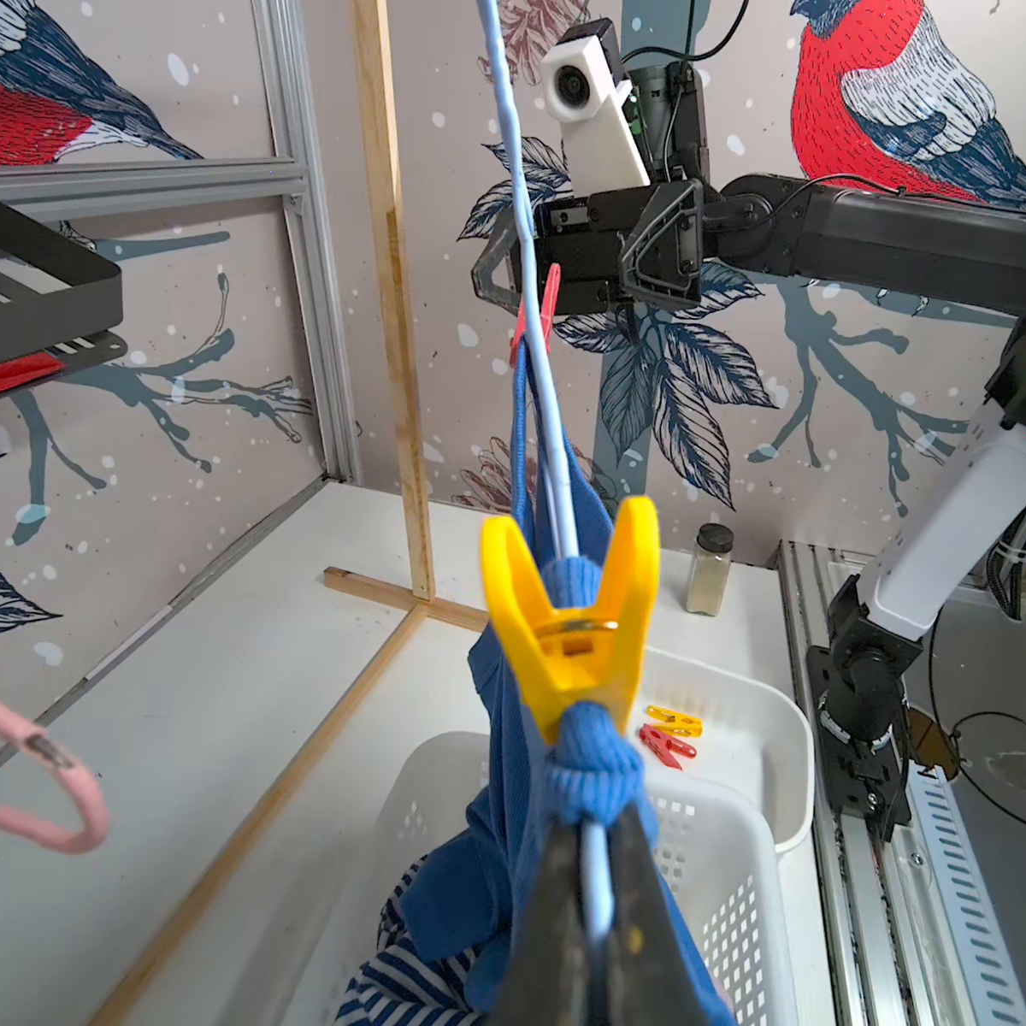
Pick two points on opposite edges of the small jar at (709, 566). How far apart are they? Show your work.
Actual span ≈ 11.1 cm
Opposite edges: (701, 613), (718, 523)
Apparent span = √((718 − 701)² + (613 − 523)²) = 92 px
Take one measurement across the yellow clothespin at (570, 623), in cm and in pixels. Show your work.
Actual span ≈ 2.4 cm
Opposite edges: (496, 635), (650, 612)
Apparent span = √((650 − 496)² + (635 − 612)²) = 156 px
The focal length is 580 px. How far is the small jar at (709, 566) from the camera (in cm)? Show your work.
Distance = focal length × actual span ÷ apparent span = 580 × 11.1 ÷ 92 = 70.0 cm
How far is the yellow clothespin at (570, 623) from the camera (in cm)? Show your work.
Distance = focal length × actual span ÷ apparent span = 580 × 2.4 ÷ 156 = 8.9 cm
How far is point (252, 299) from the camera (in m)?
0.78
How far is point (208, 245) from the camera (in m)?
0.69
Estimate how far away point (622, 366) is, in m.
0.81
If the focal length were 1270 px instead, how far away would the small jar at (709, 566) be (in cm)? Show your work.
Distance = focal length × actual span ÷ apparent span = 1270 × 11.1 ÷ 92 = 153.2 cm
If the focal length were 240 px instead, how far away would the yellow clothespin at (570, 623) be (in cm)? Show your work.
Distance = focal length × actual span ÷ apparent span = 240 × 2.4 ÷ 156 = 3.7 cm
